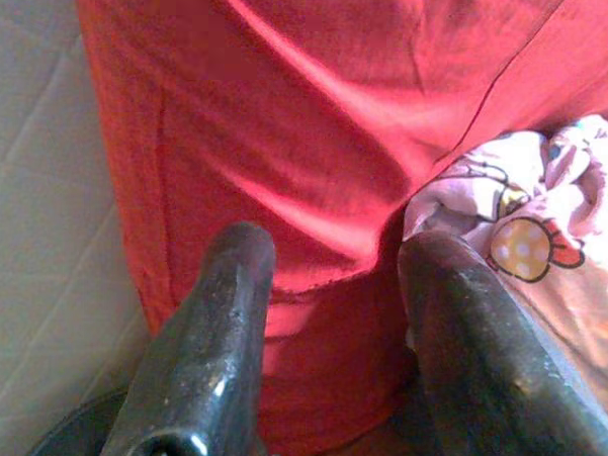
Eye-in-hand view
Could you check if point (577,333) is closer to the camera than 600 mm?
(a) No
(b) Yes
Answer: (b) Yes
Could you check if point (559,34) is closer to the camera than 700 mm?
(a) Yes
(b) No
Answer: (a) Yes
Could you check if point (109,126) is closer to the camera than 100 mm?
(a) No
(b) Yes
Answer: (a) No
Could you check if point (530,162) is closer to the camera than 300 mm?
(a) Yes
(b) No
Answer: (b) No
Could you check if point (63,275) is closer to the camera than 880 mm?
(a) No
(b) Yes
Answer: (b) Yes
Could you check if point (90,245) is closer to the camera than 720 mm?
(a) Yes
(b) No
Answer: (a) Yes
